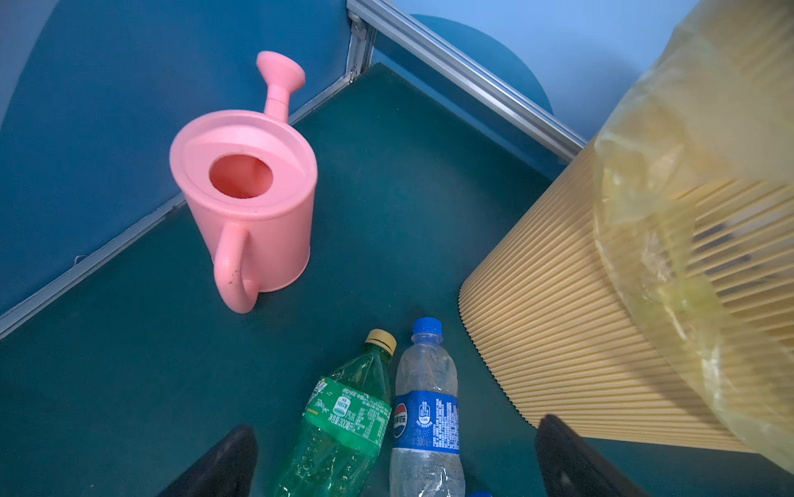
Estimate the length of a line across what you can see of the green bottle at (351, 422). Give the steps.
True span ≈ 6.4 cm
Edges: (306, 405), (383, 434)
Span in pixels = sqrt((383 - 306)^2 + (434 - 405)^2) = 82 px
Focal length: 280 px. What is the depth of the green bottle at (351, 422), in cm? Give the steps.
Depth = focal length * true span / span in pixels = 280 * 6.4 / 82 = 21.9 cm
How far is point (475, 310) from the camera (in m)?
0.306
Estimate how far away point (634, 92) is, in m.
0.153
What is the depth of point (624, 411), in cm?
20.7
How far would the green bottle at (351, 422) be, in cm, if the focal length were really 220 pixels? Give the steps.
Depth = focal length * true span / span in pixels = 220 * 6.4 / 82 = 17.2 cm
